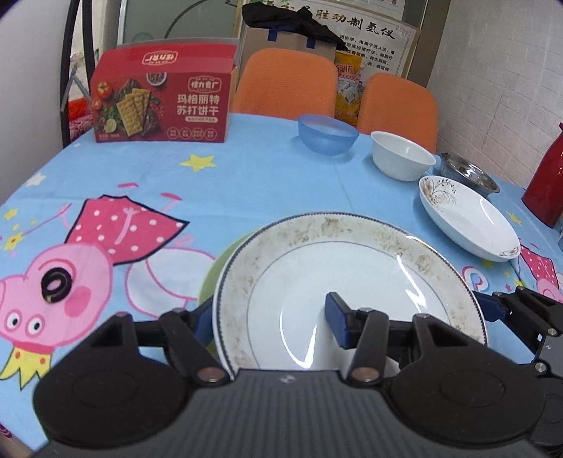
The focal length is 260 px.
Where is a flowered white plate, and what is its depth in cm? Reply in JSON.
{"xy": [468, 218], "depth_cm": 34.5}
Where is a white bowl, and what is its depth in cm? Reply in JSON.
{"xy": [403, 160], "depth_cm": 34.6}
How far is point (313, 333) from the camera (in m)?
0.151
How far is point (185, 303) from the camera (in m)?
0.168
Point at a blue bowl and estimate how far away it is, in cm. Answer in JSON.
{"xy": [327, 137], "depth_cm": 36.2}
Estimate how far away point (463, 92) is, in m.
0.893
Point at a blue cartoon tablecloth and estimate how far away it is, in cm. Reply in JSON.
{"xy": [141, 197], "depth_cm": 24.4}
